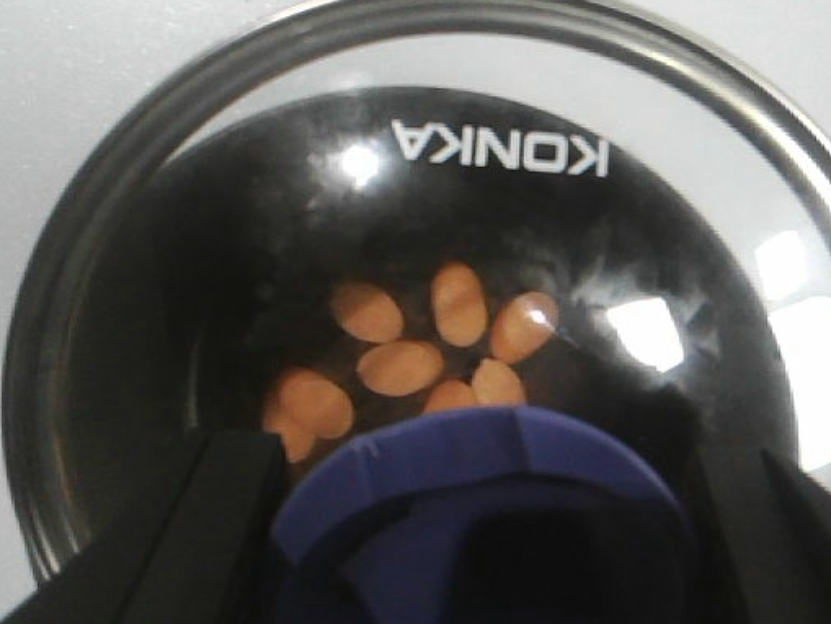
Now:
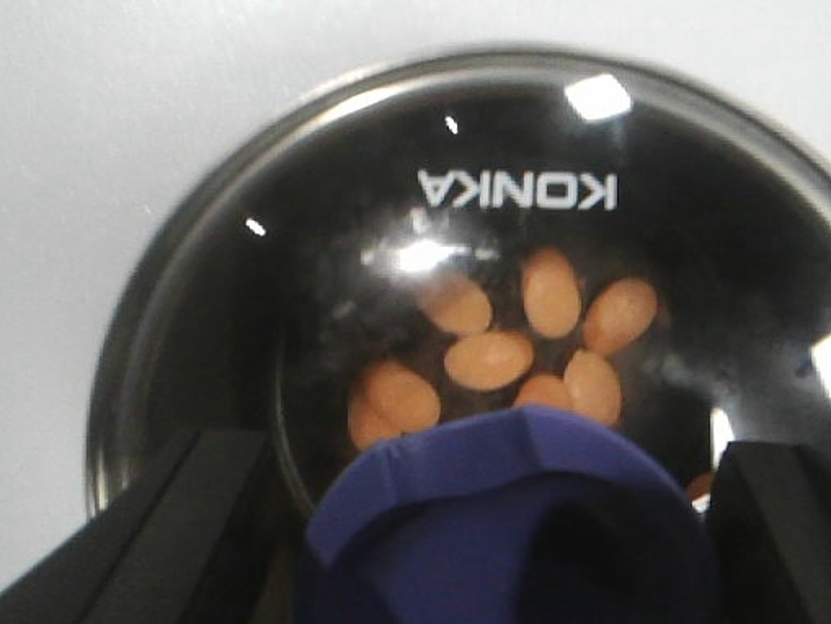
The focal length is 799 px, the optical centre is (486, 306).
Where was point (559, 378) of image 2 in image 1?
[467, 384]
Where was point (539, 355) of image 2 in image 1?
[448, 362]
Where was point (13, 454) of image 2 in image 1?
out of view
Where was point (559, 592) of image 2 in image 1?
moved
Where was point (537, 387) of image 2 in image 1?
[446, 393]
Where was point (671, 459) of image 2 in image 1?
hidden
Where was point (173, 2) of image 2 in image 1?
[94, 16]
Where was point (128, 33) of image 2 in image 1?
[47, 44]
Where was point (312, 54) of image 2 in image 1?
hidden
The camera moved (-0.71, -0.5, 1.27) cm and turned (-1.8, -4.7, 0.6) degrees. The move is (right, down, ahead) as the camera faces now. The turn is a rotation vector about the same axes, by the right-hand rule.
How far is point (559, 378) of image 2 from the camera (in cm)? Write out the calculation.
Same point in image 1: (467, 384)
Lens distortion: small
Corrected for the turn = (467, 384) rotated by (1.8, 4.7, -0.6) degrees = (533, 359)
Parallax in x = 533 - 559 = -26 px
Pixels from centre = 533 - 486 = 47 px
Depth = (focal length * move right - pixels from centre * move ahead) / parallax = (799 * (-0.71) - 47 * 1.27) / (-26) = (-567.29 - 59.69) / (-26) = -626.98 / (-26) = 24.1 cm
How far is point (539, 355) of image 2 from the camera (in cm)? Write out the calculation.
Same point in image 1: (448, 362)
Lens distortion: small
Corrected for the turn = (448, 362) rotated by (1.8, 4.7, -0.6) degrees = (514, 337)
Parallax in x = 514 - 539 = -25 px
Pixels from centre = 514 - 486 = 28 px
Depth = (focal length * move right - pixels from centre * move ahead) / parallax = (799 * (-0.71) - 28 * 1.27) / (-25) = (-567.29 - 35.56) / (-25) = -602.85 / (-25) = 24.1 cm
